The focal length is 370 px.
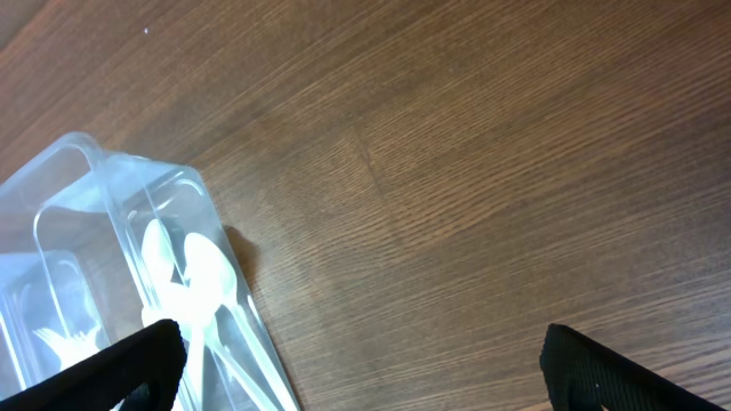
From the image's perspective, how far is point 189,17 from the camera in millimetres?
317

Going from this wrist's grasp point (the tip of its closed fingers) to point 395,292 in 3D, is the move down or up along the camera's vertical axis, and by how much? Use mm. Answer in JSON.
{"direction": "down", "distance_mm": 28}

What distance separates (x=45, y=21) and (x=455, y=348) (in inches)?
19.52

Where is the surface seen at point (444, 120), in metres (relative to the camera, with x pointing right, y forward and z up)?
(0.056, 0.250, 0.057)

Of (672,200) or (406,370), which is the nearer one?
(672,200)

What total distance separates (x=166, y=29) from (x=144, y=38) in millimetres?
26

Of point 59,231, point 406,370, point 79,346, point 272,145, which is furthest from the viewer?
point 79,346

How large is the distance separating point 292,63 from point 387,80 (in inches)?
3.09

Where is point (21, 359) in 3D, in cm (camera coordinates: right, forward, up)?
(-35.5, 38.3, -16.1)

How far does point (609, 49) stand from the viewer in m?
0.219

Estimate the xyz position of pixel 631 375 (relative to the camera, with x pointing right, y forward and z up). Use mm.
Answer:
(49, 66, -31)

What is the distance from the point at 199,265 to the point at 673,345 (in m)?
0.324

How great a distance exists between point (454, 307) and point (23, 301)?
1.443 feet

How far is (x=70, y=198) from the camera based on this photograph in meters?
0.286

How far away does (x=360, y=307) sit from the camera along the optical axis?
0.271 metres

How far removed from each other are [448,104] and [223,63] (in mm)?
189

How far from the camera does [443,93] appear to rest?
250 mm

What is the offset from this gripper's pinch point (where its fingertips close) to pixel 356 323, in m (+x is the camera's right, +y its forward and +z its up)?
(-0.004, 0.177, -0.053)

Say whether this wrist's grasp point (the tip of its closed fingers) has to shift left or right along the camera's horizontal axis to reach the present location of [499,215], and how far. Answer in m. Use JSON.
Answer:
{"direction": "right", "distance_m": 0.089}

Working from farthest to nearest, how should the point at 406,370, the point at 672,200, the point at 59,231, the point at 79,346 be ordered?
the point at 79,346 → the point at 59,231 → the point at 406,370 → the point at 672,200

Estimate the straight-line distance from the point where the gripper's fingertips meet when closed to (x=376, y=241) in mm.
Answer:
172

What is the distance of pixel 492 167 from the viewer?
0.790 feet

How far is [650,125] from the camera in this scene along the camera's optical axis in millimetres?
213

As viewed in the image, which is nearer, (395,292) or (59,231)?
(395,292)

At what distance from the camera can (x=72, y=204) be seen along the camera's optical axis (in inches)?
11.63

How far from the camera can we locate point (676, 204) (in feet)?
0.687

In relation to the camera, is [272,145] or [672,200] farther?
[272,145]
